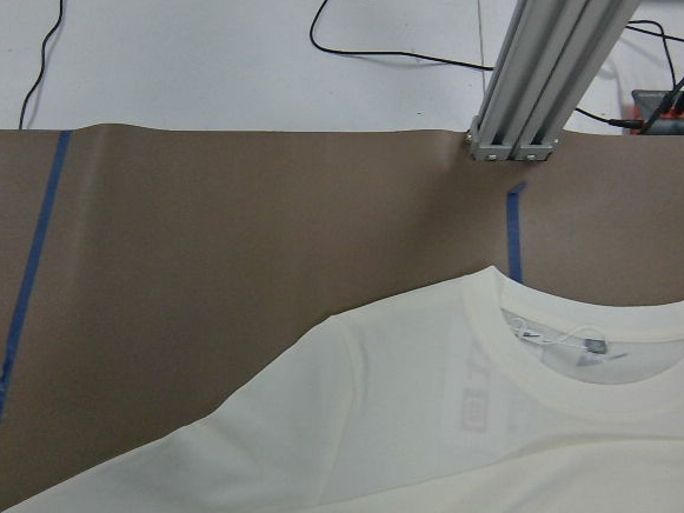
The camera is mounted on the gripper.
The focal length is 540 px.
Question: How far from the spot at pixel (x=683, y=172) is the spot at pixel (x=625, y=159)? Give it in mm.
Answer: approx. 49mm

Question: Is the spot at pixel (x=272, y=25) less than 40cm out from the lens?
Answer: no

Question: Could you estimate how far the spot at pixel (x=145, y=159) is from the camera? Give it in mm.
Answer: approx. 483mm

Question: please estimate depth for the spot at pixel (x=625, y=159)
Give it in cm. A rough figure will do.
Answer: approx. 47cm

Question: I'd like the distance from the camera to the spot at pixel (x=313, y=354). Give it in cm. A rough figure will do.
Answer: approx. 42cm

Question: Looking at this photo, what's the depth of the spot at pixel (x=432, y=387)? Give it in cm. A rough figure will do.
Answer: approx. 41cm

